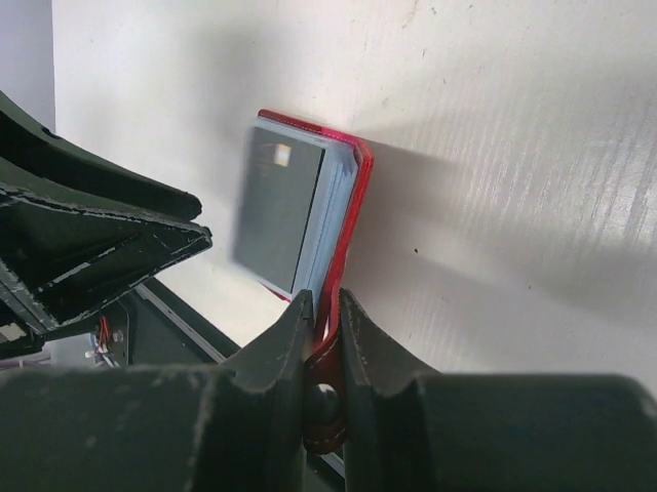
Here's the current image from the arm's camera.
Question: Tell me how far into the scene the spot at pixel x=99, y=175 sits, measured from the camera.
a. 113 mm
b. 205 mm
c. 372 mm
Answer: b

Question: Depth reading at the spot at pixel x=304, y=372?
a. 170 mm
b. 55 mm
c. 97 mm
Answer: c

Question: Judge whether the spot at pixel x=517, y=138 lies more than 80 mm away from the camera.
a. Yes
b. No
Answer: a

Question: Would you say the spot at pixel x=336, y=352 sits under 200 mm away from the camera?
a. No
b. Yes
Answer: b

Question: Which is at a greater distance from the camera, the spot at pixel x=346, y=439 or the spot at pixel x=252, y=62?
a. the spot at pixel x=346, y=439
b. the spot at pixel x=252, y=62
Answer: b

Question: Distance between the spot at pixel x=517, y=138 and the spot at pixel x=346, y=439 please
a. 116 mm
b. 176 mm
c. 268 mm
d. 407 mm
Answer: a

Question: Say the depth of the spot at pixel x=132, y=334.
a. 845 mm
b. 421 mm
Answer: b

